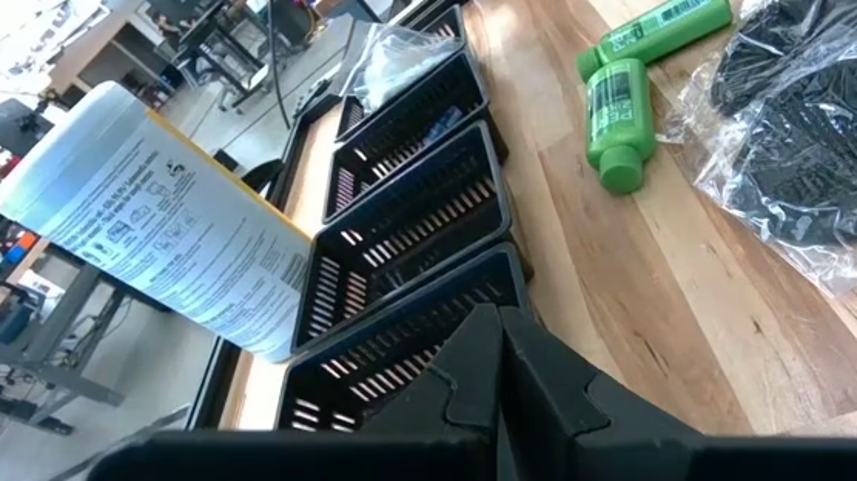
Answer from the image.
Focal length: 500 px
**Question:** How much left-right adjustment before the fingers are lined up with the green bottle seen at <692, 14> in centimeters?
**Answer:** right: 13.6 cm

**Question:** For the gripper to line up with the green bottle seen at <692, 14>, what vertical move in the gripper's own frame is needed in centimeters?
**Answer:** up: 8.8 cm

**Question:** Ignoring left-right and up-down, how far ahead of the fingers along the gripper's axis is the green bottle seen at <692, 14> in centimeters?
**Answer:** 24.2 cm

